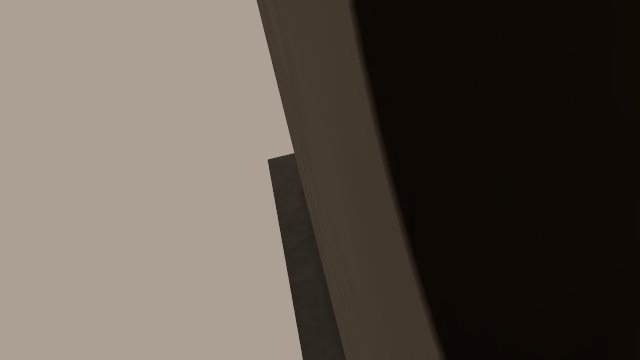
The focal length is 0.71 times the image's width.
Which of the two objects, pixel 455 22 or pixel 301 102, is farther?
pixel 455 22

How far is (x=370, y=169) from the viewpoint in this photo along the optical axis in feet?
0.08

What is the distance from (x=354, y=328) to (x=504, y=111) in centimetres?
16.1

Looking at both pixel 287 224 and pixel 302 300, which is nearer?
pixel 302 300

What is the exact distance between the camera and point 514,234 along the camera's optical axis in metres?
0.24

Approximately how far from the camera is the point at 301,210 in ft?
7.17

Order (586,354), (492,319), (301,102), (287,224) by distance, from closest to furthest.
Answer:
(301,102) → (586,354) → (492,319) → (287,224)

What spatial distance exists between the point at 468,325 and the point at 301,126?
31.1cm

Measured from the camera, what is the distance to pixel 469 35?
0.24m

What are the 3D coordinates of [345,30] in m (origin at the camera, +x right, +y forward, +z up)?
(0.001, 0.021, 0.007)

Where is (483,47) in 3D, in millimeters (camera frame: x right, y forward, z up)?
(81, 227, 65)

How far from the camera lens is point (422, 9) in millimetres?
298

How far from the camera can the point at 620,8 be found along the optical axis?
0.443 ft

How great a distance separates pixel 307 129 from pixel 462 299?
32.4 centimetres

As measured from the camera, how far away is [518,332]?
272 millimetres

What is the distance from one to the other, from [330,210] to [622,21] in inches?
4.64

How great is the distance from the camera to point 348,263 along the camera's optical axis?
63 millimetres

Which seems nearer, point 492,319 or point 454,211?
point 492,319

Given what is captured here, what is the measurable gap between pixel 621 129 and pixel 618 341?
86 millimetres

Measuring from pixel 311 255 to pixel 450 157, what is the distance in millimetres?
1706

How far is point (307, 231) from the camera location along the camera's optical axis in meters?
2.08

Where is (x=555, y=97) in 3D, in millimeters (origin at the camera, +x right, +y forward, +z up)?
(91, 178, 32)

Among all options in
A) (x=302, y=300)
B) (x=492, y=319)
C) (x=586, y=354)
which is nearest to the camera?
(x=586, y=354)
